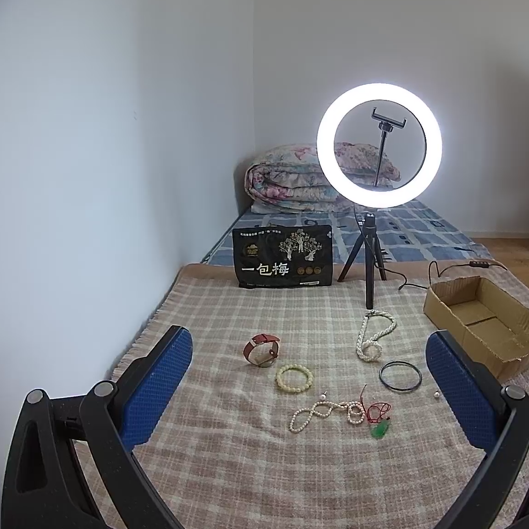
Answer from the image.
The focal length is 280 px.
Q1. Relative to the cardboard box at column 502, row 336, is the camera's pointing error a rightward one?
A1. No

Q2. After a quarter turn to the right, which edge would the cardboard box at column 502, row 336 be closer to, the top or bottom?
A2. Bottom

